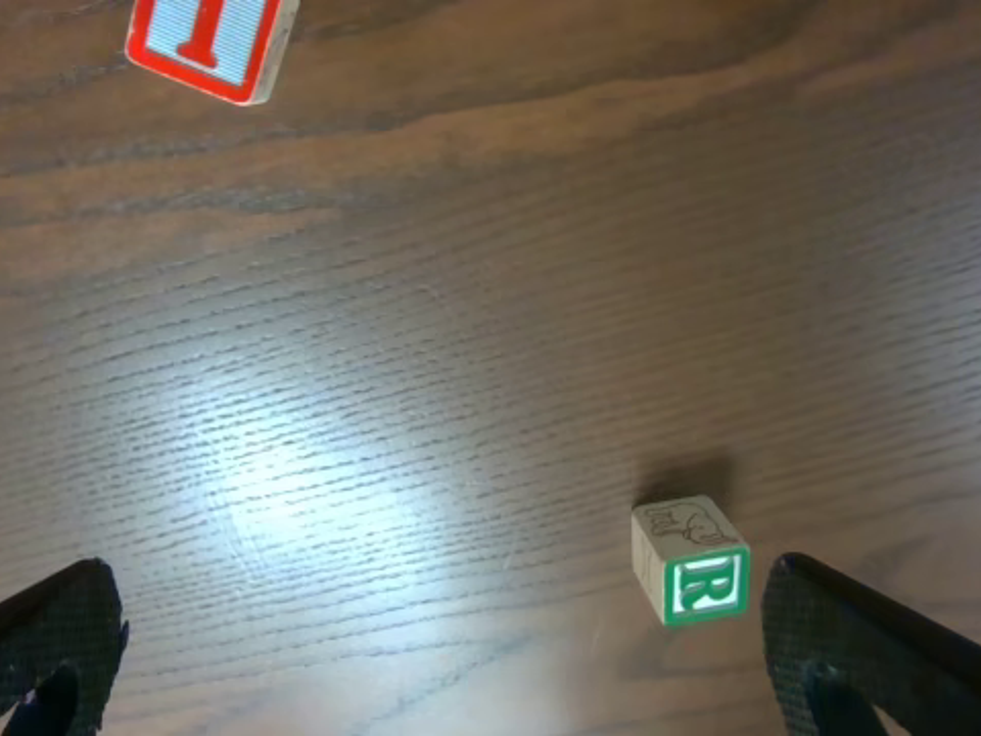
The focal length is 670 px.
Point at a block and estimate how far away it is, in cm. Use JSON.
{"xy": [687, 542], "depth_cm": 22.6}
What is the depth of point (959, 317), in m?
0.227
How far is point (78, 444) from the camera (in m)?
0.219
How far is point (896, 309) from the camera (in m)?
0.224
